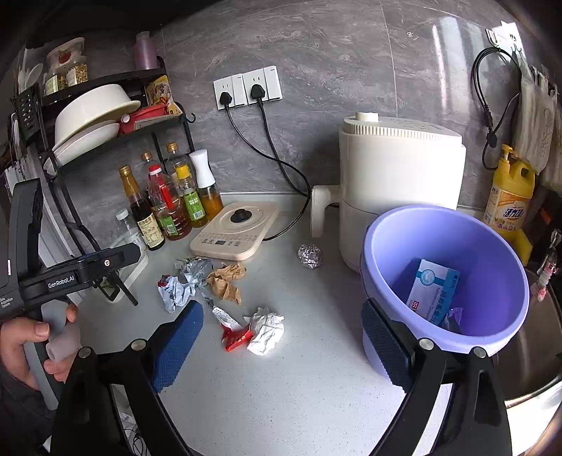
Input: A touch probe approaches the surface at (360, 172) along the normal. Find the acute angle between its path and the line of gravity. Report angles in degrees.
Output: 88
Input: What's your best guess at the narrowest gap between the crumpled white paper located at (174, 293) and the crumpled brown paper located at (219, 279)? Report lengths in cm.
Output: 2.9
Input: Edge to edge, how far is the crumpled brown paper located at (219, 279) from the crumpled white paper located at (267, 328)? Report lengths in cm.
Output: 3.7
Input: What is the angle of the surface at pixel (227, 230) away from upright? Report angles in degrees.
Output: 89
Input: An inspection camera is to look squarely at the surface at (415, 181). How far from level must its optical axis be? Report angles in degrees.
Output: 4
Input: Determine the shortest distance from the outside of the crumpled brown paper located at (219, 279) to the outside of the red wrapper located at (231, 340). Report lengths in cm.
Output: 5.0
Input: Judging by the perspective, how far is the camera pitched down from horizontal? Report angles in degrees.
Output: 33
